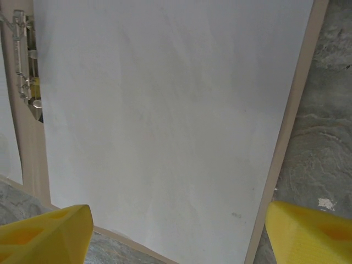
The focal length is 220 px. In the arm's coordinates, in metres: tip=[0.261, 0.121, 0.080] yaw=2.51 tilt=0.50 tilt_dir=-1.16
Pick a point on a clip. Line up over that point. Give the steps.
Clip: pixel (22, 61)
Where the gripper would land: (218, 164)
Gap right in the picture ~ -0.200 m
Gap up in the picture ~ 0.085 m
Picture right, in the arm's axes = (cos(yaw), sin(yaw)) = (cos(2.51), sin(2.51)) = (-0.807, 0.590)
Picture up, in the arm's axes = (-sin(yaw), cos(yaw)) = (-0.590, -0.807)
Move = gap right * picture right + gap up * picture up = -0.200 * (-0.807, 0.590) + 0.085 * (-0.590, -0.807) = (0.111, -0.187) m
Goal = tip + move = (0.261, 0.121) + (0.111, -0.187) = (0.372, -0.066) m
Distance to move = sqrt(0.111**2 + (-0.187)**2) = 0.217 m
Already lined up (within 0.02 m)? 0.217 >= 0.02, so no
